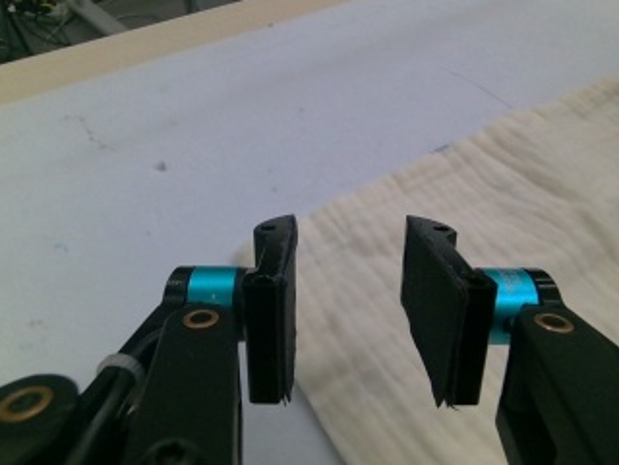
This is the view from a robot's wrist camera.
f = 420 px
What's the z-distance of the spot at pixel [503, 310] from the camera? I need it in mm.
It's 76mm away.
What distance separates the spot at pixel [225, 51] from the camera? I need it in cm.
Depth: 27.6cm.
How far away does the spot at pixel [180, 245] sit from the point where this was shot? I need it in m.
I'd estimate 0.182m.
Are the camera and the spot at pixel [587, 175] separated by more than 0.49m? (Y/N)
N
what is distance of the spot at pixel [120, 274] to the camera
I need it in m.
It's about 0.172m away.
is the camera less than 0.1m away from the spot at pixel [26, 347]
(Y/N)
N
